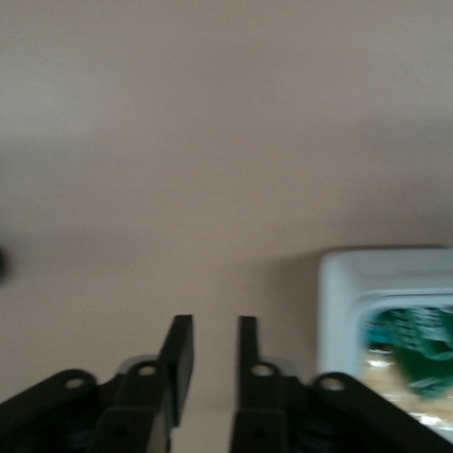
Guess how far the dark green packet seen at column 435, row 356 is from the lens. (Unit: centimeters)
Estimated at 28.6 cm.
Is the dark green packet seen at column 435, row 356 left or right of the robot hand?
My answer: right.
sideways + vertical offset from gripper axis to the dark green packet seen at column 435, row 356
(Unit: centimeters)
Move the gripper 14.7 cm right and 5.6 cm down.
